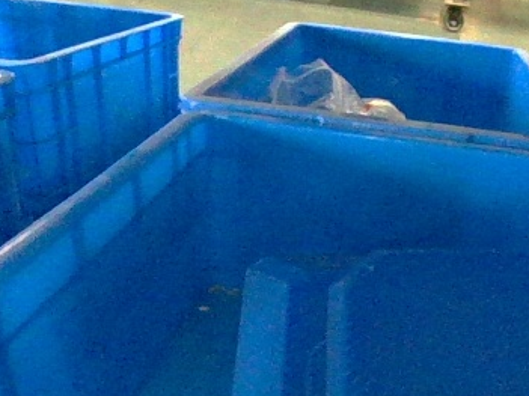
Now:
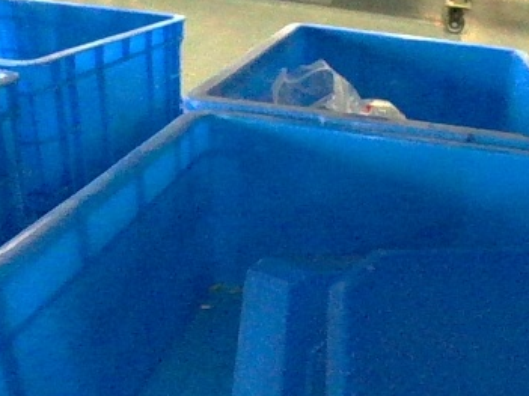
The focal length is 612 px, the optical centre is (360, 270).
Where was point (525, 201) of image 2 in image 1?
[525, 201]
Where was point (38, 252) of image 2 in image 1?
[34, 255]
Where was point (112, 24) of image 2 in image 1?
[109, 24]
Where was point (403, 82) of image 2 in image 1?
[402, 81]
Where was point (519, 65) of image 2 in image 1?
[518, 64]
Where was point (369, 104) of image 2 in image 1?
[369, 104]
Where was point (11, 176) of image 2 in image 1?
[8, 177]
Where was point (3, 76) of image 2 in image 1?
out of view
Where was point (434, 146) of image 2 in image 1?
[434, 146]
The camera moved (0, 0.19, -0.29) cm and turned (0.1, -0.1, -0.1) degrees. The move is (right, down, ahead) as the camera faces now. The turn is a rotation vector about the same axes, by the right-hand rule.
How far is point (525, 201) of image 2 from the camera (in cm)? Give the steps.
Same point in image 1: (525, 201)
Lens distortion: small
With the camera's turn undone = (525, 201) rotated by (-0.1, 0.1, 0.1) degrees = (526, 202)
Disparity in x = 526 - 525 = 1 px, too small to triangulate
Depth ≈ 48.1 cm
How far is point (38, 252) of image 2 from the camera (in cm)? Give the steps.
Same point in image 1: (34, 255)
Lens distortion: small
With the camera's turn undone = (34, 255) rotated by (-0.1, 0.1, 0.1) degrees = (35, 256)
Disparity in y = 256 - 252 = 4 px, too small to triangulate
Depth ≈ 27.1 cm
